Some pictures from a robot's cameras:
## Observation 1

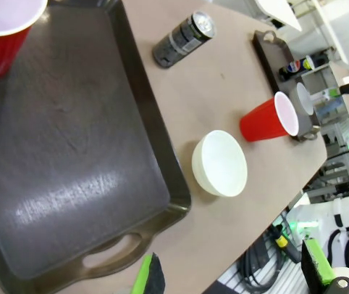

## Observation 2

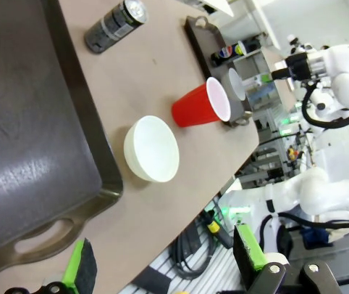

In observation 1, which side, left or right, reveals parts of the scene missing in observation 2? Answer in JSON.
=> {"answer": "left"}
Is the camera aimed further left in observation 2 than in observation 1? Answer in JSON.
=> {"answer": "no"}
